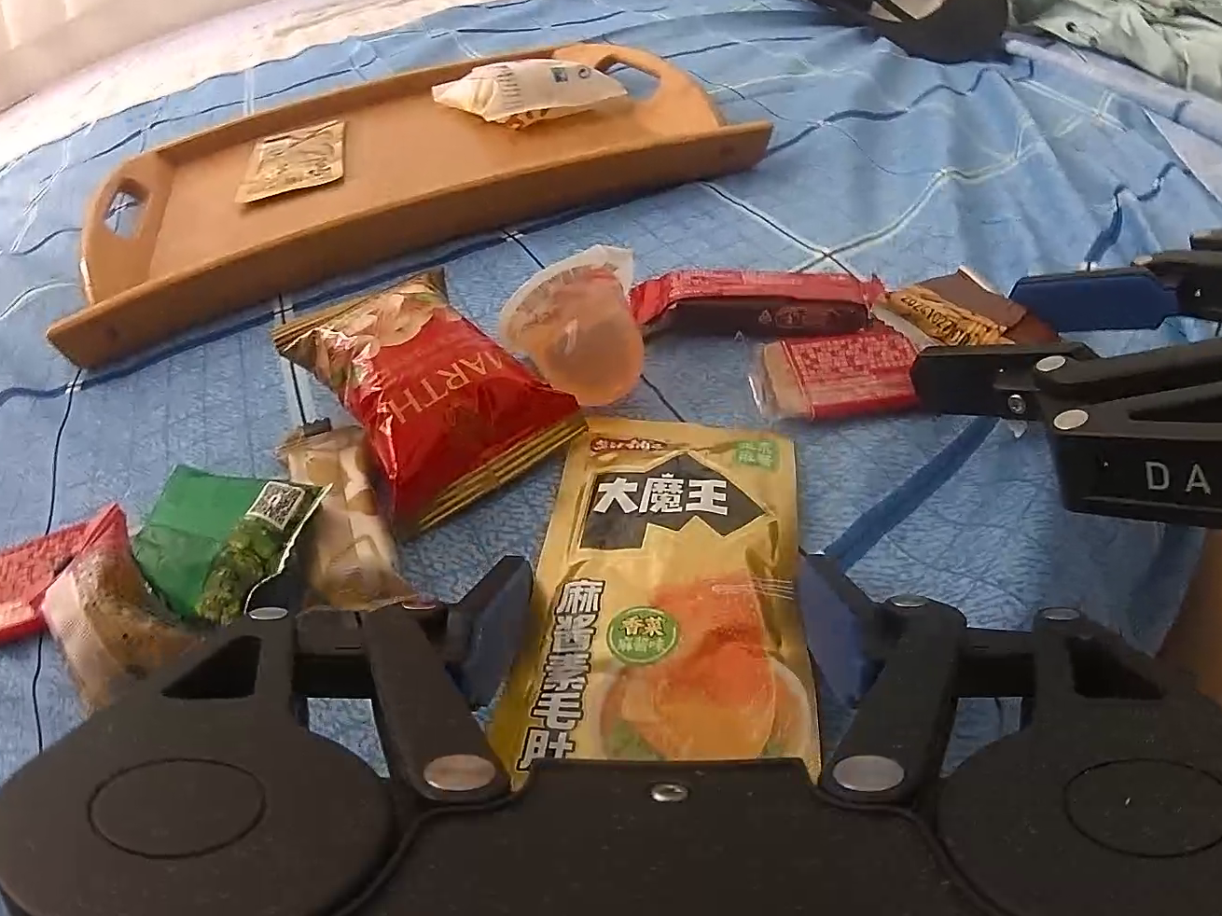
From the lens, the red bag at pixel <450, 403> is about 18.0 cm away.
Out of the red bar at pixel <756, 300> and the yellow pouch at pixel <673, 608>, closest to the camera is the yellow pouch.
Given the wooden tray at pixel <580, 170> and the brown snack pack at pixel <961, 310>, the farther one from the lens is the wooden tray.
Edge to edge, the jelly cup at pixel <580, 338> spans 4.3 cm.
Of the pair the jelly cup at pixel <580, 338> and the flat tan packet at pixel <291, 162>, the one farther out is the flat tan packet.
